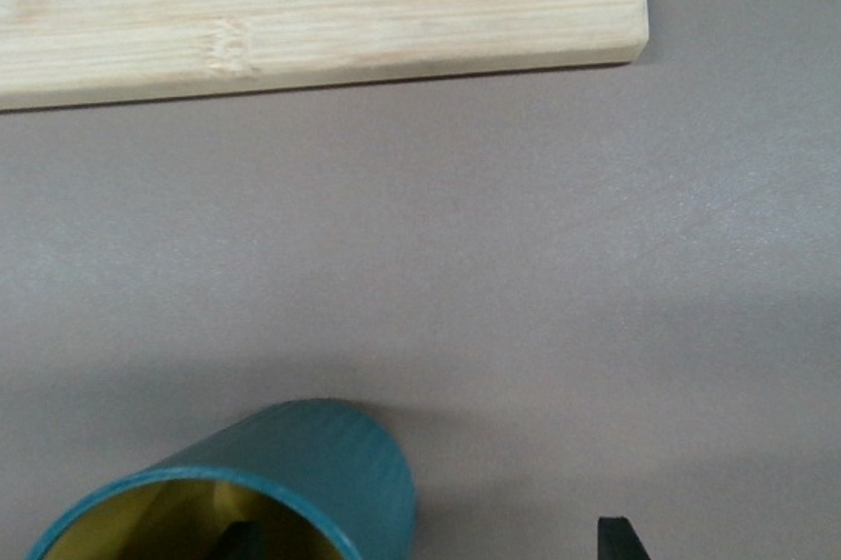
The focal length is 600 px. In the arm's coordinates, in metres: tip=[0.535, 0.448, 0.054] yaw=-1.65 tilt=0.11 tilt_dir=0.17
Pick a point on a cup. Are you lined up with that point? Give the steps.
Cup: at (339, 474)
Spot straight below the gripper: (443, 477)
Gap right in the image: about -0.022 m
Gap up in the image: about 0.020 m
Image right, in the arm's axes = (cos(yaw), sin(yaw)) = (cos(-1.65), sin(-1.65)) = (-0.079, -0.997)
Image up, in the arm's axes = (-sin(yaw), cos(yaw)) = (0.997, -0.079)
Move = gap right * image right + gap up * image up = -0.022 * (-0.079, -0.997) + 0.020 * (0.997, -0.079) = (0.022, 0.020) m
Goal = tip + move = (0.535, 0.448) + (0.022, 0.020) = (0.557, 0.468) m
Length of the move = sqrt(0.022^2 + 0.020^2) = 0.030 m
Lined up (within 0.02 m)? 0.030 >= 0.02, so no
